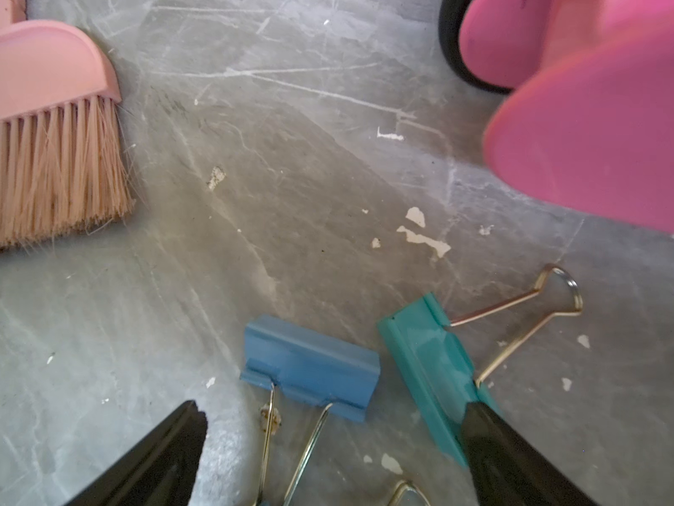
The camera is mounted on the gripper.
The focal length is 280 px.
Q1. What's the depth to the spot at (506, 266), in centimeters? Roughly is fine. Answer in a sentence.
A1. The depth is 13 cm.

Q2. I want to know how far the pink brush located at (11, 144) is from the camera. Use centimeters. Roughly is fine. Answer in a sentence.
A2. It's 13 cm away.

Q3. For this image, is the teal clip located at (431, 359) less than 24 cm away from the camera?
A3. yes

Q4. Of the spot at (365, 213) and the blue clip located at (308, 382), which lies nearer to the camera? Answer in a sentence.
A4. That's the blue clip located at (308, 382).

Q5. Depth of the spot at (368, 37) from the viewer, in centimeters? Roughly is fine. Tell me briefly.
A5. Close to 15 cm.

